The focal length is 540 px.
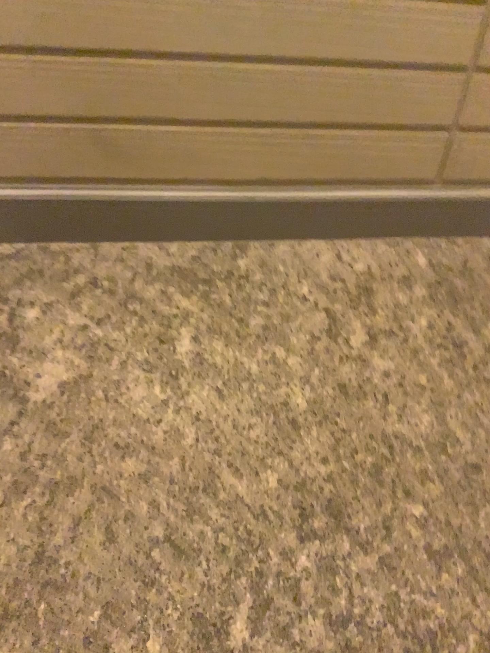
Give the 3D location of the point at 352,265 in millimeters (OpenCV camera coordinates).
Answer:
(605, -303, 3033)

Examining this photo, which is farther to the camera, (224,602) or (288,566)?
(288,566)

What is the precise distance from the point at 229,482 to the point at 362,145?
1.96 m

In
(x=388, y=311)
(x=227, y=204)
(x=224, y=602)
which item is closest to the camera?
(x=224, y=602)

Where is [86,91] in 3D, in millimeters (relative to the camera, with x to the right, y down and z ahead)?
(-741, -1074, 2559)

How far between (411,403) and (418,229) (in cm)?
140

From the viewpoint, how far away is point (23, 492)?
171cm

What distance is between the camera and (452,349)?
8.19ft

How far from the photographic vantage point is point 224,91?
2646 millimetres

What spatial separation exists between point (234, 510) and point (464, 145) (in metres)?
2.36

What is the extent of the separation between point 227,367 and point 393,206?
1.53 meters

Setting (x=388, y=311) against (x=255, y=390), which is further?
(x=388, y=311)

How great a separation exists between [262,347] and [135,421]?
2.23 feet

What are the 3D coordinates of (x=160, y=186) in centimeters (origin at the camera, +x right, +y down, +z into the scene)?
(-44, -71, 288)

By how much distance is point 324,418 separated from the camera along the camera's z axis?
2.08 m

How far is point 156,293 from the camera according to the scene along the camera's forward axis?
267 centimetres

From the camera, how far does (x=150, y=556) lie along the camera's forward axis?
158 centimetres

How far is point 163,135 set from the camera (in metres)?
2.74

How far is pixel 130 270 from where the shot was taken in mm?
2816

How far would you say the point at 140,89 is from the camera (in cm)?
259

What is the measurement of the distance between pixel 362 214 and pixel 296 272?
22.6 inches

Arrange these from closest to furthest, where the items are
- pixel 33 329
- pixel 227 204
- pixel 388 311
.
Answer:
pixel 33 329, pixel 388 311, pixel 227 204

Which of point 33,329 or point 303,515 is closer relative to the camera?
point 303,515
